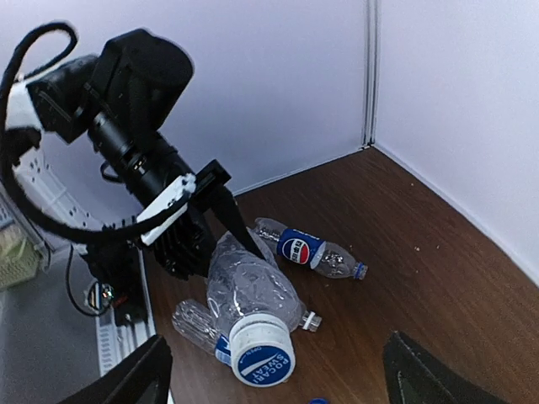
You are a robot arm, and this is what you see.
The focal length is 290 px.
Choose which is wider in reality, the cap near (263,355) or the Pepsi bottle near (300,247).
Pepsi bottle

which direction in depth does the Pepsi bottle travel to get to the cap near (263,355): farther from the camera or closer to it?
closer

